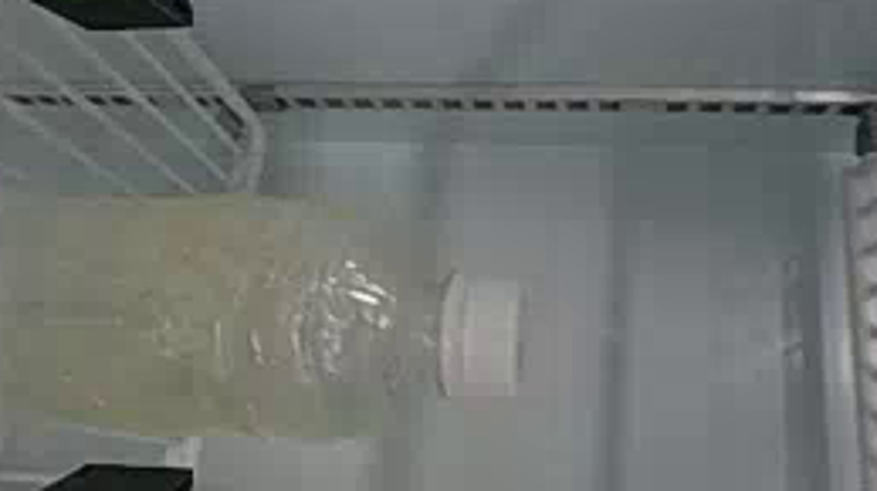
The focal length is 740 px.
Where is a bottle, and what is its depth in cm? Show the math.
Position in the image: (164, 316)
Endpoints: (205, 432), (211, 199)
Apparent size = sqrt((211 - 205)^2 + (432 - 199)^2) = 233 px
True size: about 5.6 cm
Depth = focal length * true size / apparent size = 740 * 5.6 / 233 = 17.8 cm
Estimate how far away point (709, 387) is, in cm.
31.7
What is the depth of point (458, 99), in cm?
32.9
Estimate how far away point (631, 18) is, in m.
0.268
